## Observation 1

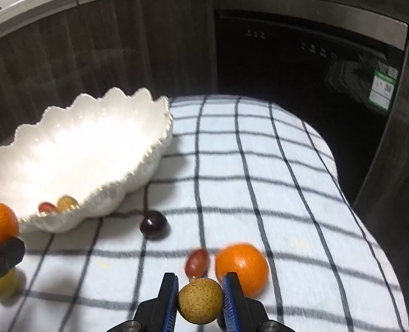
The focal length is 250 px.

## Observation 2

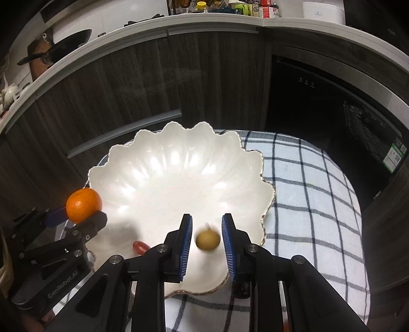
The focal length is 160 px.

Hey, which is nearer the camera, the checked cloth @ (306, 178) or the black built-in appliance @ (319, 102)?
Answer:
Looks like the checked cloth.
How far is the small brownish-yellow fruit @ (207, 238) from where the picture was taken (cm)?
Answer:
Depth: 10.8 cm.
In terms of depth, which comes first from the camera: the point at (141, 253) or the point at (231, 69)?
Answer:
The point at (141, 253) is in front.
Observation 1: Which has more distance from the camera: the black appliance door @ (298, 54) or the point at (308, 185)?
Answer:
The black appliance door @ (298, 54) is more distant.
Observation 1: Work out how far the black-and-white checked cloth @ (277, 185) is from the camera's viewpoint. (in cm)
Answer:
It's 28.0 cm away.
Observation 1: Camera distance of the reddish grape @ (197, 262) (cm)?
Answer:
The camera is 19.6 cm from the reddish grape @ (197, 262).
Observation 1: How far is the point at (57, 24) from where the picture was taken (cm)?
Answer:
That's 52.4 cm.
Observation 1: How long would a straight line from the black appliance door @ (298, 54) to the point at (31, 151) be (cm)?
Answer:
57.0 cm or so.
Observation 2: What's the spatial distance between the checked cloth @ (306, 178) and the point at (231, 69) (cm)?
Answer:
Looks like 51.7 cm.
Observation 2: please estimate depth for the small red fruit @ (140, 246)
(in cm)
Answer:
18.3 cm.
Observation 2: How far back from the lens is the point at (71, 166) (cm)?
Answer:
56.9 cm.
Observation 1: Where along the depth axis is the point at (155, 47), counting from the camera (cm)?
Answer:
I'd estimate 72.4 cm.
